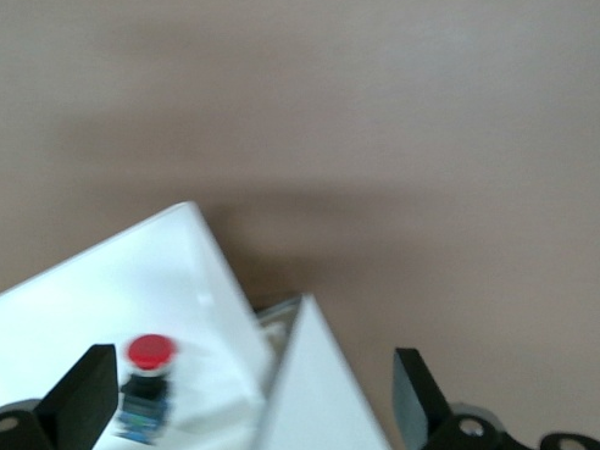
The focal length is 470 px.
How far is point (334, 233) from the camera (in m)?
0.499
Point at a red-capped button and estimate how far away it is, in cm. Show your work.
Position in the image: (150, 351)
Endpoints: (127, 352), (175, 352)
Size in pixels = 175 - 127 = 48 px
Real size: about 3.7 cm
Depth = focal length * real size / size in pixels = 470 * 3.7 / 48 = 36.2 cm
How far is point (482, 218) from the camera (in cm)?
47.5
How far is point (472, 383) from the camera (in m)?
0.503
